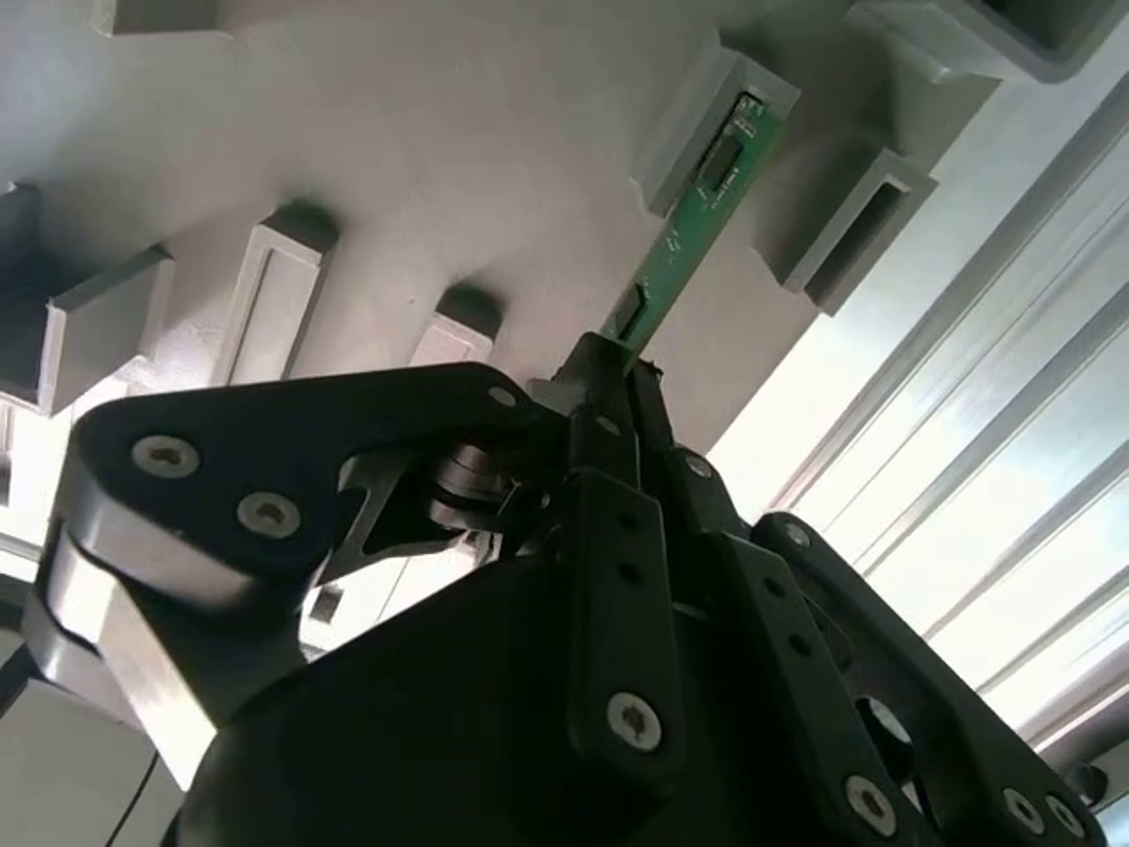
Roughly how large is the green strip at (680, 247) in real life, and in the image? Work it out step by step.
True size ≈ 5.6 cm
Edges: (623, 343), (765, 108)
Size in the image = √((765 − 623)² + (343 − 108)²) = 275 px
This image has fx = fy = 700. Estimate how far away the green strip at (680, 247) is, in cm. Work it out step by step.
Distance = focal length × true size ÷ size in the image = 700 × 5.6 ÷ 275 = 14.3 cm
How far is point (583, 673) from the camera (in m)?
0.067
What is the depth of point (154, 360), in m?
0.202
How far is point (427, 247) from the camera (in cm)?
18.1
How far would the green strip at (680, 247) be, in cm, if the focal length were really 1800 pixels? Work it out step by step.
Distance = focal length × true size ÷ size in the image = 1800 × 5.6 ÷ 275 = 36.7 cm
